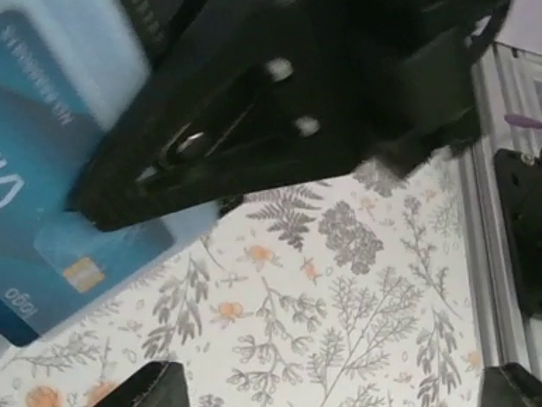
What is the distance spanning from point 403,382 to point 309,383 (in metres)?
0.07

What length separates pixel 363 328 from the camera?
1.569 feet

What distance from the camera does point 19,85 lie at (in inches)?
5.58

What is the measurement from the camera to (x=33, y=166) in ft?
0.51

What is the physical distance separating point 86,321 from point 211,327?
86mm

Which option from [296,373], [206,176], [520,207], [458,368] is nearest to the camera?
[206,176]

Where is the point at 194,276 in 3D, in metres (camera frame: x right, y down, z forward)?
(-0.056, 0.055, 0.472)

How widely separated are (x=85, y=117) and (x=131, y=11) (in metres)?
0.03

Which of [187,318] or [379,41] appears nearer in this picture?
[379,41]

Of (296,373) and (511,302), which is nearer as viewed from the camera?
(296,373)

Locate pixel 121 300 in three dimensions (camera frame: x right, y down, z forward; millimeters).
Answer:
(-105, 69, 447)

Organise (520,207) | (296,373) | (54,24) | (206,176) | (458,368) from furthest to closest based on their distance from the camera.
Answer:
(520,207) > (458,368) > (296,373) > (206,176) > (54,24)

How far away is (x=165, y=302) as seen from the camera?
45.5 cm

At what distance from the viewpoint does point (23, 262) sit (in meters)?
0.17

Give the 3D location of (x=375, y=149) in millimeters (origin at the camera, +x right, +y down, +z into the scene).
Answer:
(30, -15, 171)

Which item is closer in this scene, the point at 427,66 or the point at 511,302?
the point at 427,66

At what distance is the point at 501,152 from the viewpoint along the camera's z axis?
638 millimetres

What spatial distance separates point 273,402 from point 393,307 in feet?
0.43

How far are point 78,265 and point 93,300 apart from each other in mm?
15

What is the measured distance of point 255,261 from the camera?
493 millimetres

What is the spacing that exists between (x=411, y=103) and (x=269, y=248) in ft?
1.19

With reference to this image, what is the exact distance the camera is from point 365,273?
0.51 meters

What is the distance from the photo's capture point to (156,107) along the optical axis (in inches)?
6.00
